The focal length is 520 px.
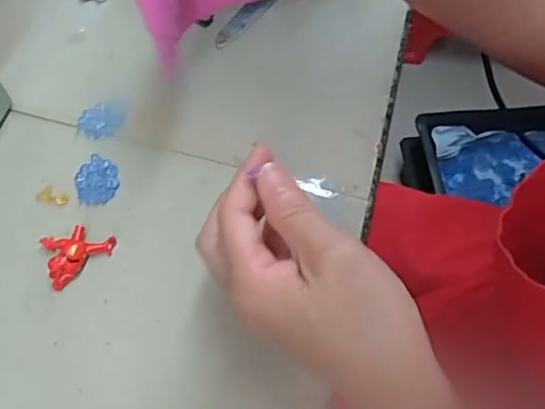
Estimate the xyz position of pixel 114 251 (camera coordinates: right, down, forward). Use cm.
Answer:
(-10.8, 3.1, 34.1)

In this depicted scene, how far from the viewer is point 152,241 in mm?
349

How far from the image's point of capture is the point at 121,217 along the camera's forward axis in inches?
13.89

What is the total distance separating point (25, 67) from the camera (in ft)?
1.320

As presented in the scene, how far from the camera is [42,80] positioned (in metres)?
0.399

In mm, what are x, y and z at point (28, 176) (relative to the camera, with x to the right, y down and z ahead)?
(-182, -21, 360)

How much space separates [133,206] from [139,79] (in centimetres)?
11.6

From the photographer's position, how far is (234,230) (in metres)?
0.252

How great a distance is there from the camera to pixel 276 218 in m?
0.247

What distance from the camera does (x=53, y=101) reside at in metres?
0.391

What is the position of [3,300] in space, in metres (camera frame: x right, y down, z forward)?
(-0.178, 0.063, 0.320)

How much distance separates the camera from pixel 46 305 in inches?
12.71

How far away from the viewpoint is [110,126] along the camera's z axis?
1.255ft
